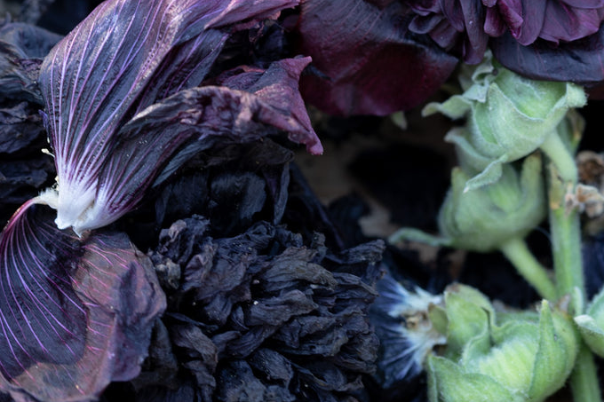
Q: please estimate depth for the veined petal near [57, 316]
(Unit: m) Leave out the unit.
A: 0.239
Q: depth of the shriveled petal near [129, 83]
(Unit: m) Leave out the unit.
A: 0.241
